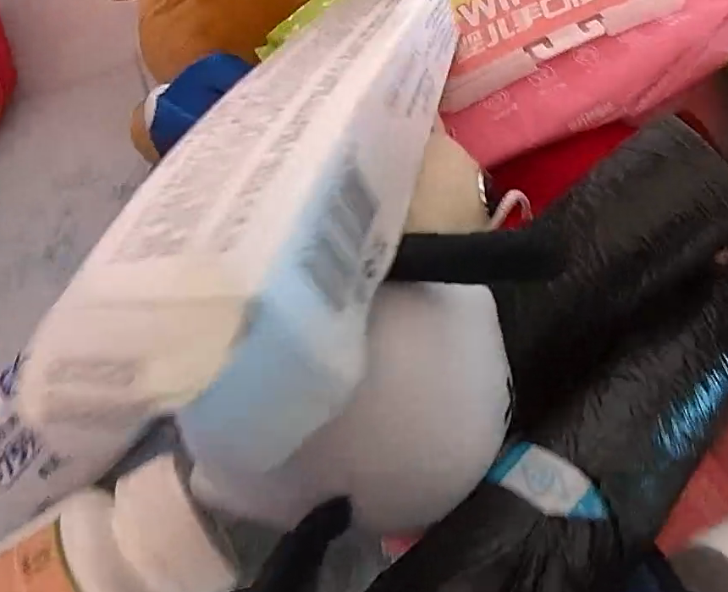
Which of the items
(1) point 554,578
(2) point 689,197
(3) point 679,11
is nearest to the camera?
(1) point 554,578

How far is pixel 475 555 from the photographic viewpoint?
76 mm

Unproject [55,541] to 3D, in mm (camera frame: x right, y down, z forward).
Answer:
(-88, 59, 112)

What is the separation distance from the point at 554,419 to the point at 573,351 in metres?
0.016

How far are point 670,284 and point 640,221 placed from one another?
0.60 inches

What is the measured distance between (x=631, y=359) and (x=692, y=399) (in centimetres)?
1.5

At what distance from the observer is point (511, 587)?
2.85 inches

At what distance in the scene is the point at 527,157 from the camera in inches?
5.42

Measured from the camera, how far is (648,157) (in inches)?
4.04

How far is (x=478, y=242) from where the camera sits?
73mm

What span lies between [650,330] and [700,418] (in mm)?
21

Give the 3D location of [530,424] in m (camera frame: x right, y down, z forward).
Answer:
(0.032, 0.025, 0.095)

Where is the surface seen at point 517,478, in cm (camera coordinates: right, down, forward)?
(2.7, 3.2, 8.4)

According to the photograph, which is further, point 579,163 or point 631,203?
point 579,163

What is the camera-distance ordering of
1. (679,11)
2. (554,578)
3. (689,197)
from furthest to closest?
(679,11) → (689,197) → (554,578)

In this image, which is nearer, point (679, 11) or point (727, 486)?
point (727, 486)

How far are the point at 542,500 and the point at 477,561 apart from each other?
0.016 meters

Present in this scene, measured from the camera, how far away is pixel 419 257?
0.247 feet

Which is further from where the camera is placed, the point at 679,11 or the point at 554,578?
the point at 679,11

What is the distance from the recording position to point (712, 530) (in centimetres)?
7.9

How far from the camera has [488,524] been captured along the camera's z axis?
3.13 inches

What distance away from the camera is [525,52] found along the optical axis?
5.30 inches

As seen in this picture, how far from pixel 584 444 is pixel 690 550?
3.3cm
